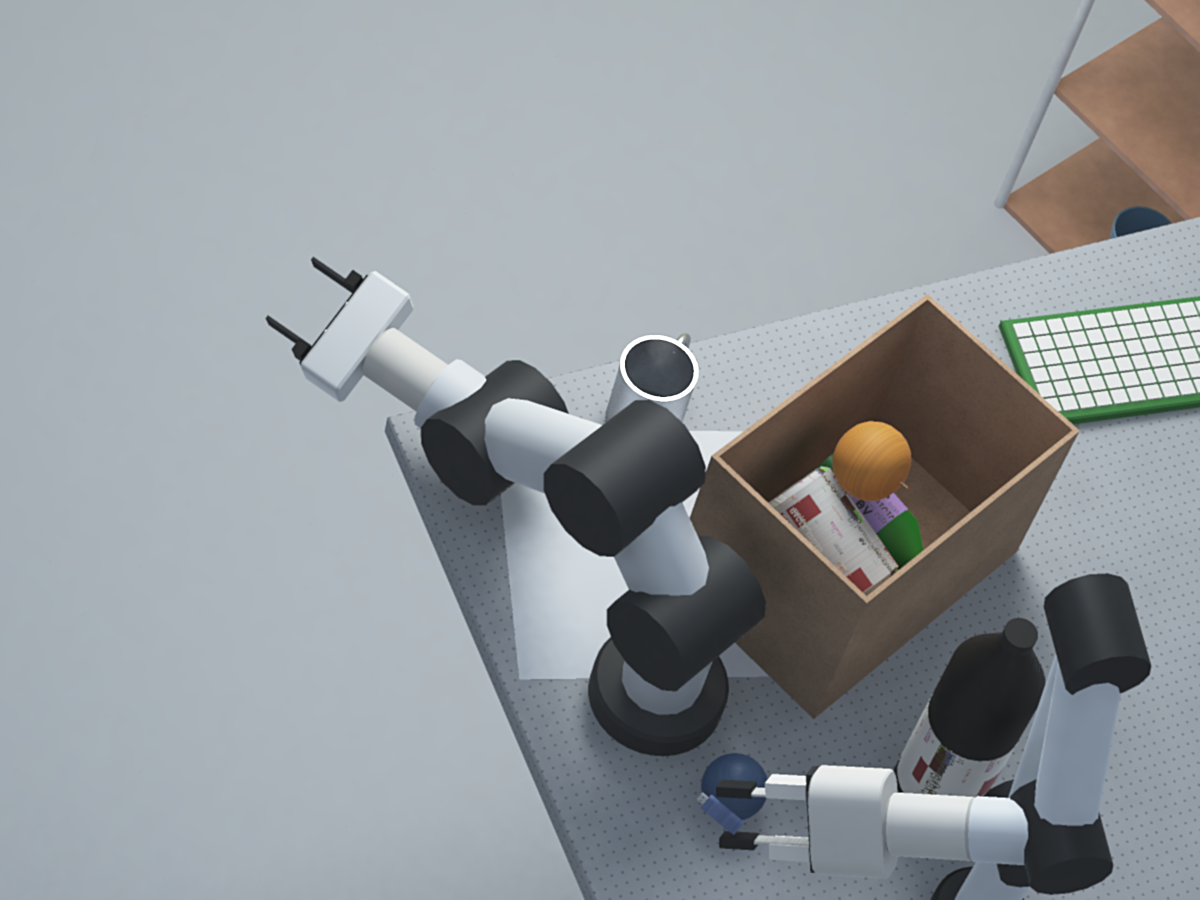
The camera is separated from the bottle @ (974, 715) by 2.84 m.
The point at (477, 500) lies at roughly 3.08 m from the camera.
Of the point at (975, 264) and the plug @ (720, 813), the shallower in depth is the plug @ (720, 813).
Looking through the camera, the point at (806, 446) is about 3.15 m away.
The ball @ (735, 771) and the point at (329, 867) differ in depth, and the closer of them is the ball @ (735, 771).
Relative to the camera, the mug @ (655, 375) sits at a depth of 3.23 m.
distance from the mug @ (655, 375) to the bottle @ (974, 715) is roughly 0.56 m
